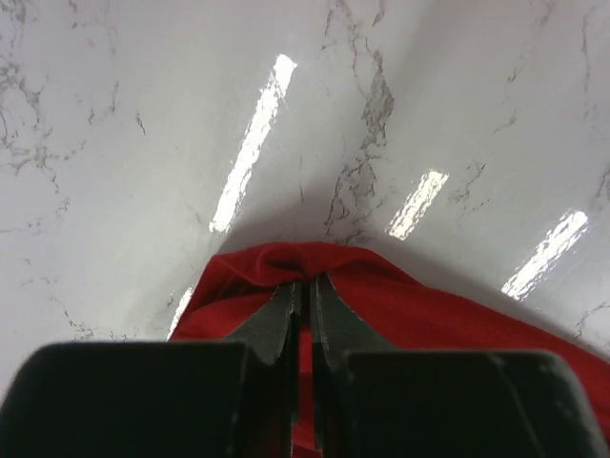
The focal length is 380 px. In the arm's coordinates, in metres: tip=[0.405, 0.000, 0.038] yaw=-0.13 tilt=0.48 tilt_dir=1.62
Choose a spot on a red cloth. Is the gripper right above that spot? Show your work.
Red cloth: pixel (416, 315)
Where the gripper would land: (312, 248)
Gap right in the image ≈ 0.049 m
Gap up in the image ≈ -0.027 m
Image right, in the arm's axes = (cos(yaw), sin(yaw)) = (cos(-0.13), sin(-0.13)) = (0.992, -0.130)
Image up, in the arm's axes = (-sin(yaw), cos(yaw)) = (0.130, 0.992)
Move = gap right × image right + gap up × image up = 0.049 × (0.992, -0.130) + (-0.027) × (0.130, 0.992) = (0.045, -0.033) m
Goal = tip + move = (0.405, 0.000) + (0.045, -0.033) = (0.450, -0.033) m
Distance to move = √(0.045² + (-0.033)²) = 0.056 m
Lined up (within 0.02 m)? 0.056 ≥ 0.02, so no
